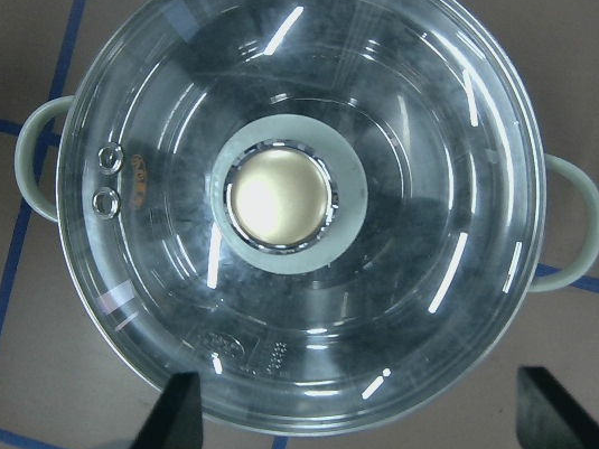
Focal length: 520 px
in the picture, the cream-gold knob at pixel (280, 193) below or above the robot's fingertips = above
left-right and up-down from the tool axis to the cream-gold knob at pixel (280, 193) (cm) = 3 to the left and 5 up
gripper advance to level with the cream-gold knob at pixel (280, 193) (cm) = 4
